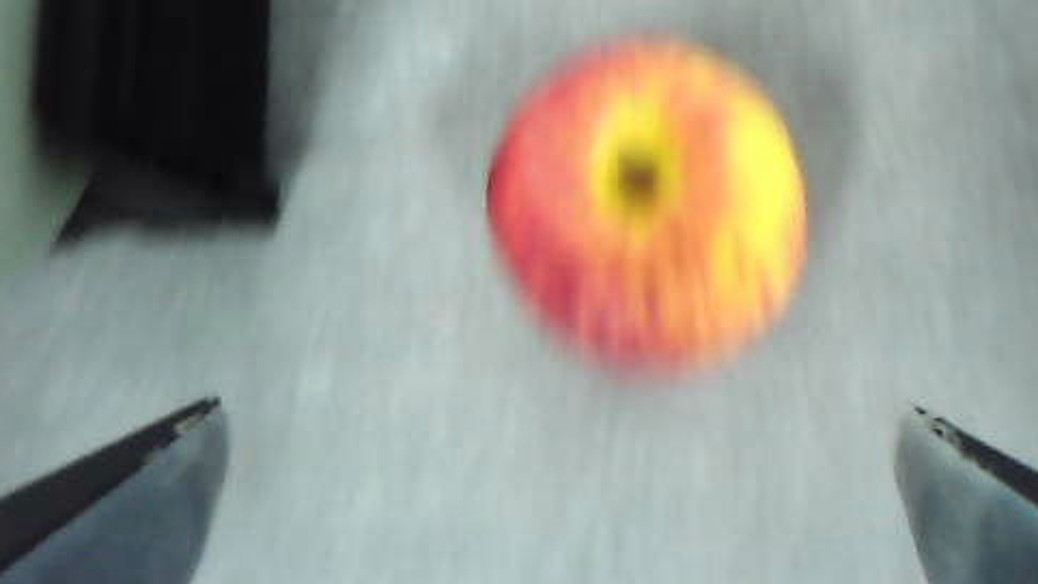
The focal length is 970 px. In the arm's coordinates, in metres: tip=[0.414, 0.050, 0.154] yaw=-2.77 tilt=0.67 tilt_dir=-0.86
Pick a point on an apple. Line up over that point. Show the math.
Apple: at (644, 197)
Spot straight below the gripper: (715, 486)
Gap right in the image ≈ -0.006 m
Gap up in the image ≈ 0.058 m
Image right, in the arm's axes = (cos(yaw), sin(yaw)) = (cos(-2.77), sin(-2.77)) = (-0.932, -0.363)
Image up, in the arm's axes = (-sin(yaw), cos(yaw)) = (0.363, -0.932)
Move = gap right * image right + gap up * image up = -0.006 * (-0.932, -0.363) + 0.058 * (0.363, -0.932) = (0.027, -0.052) m
New position = tip + move = (0.414, 0.050) + (0.027, -0.052) = (0.441, -0.002) m
Distance to move = sqrt(0.027^2 + (-0.052)^2) = 0.059 m
Lined up before the move (within 0.02 m)? 0.059 >= 0.02, so no
